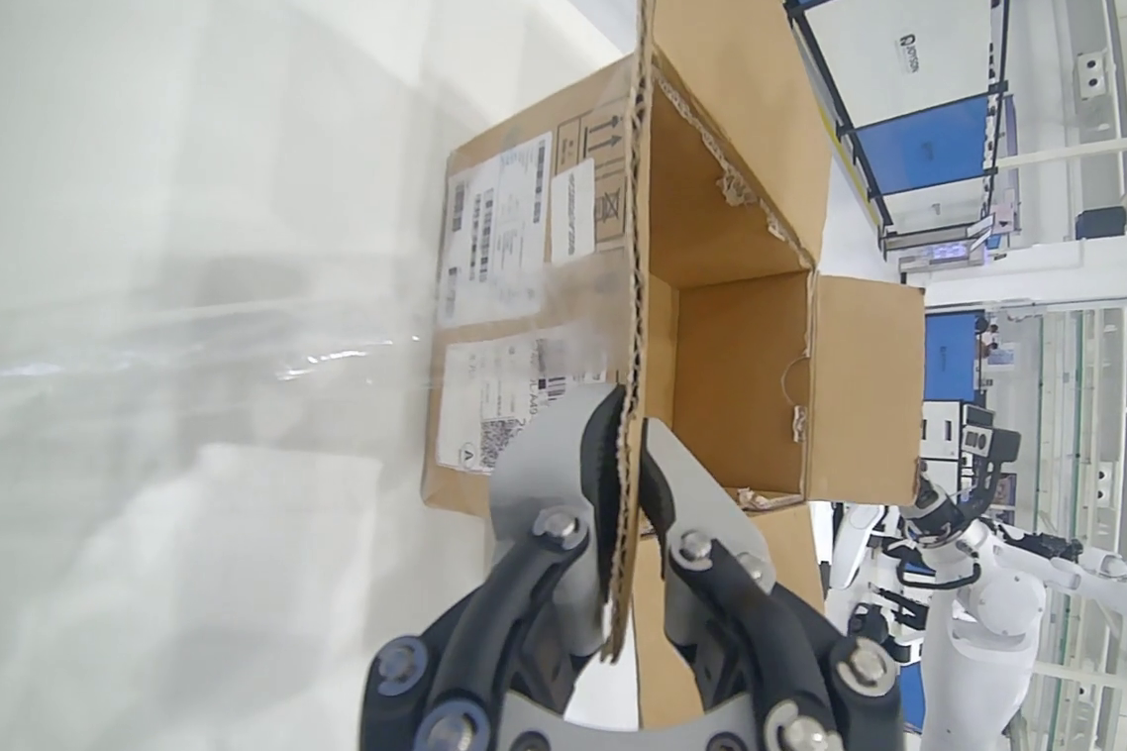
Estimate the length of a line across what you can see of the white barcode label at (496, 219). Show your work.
Real size ~ 9.8 cm
Edge pixels: (488, 321), (502, 153)
Size in pixels = sqrt((502 - 488)**2 + (321 - 153)**2) = 169 px
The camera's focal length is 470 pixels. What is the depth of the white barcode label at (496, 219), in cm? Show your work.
Distance = focal length * real size / size in pixels = 470 * 9.8 / 169 = 27.3 cm
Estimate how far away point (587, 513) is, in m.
0.093
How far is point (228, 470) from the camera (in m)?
0.223
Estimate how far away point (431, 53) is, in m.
0.298
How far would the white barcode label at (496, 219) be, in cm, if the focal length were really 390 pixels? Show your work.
Distance = focal length * real size / size in pixels = 390 * 9.8 / 169 = 22.6 cm
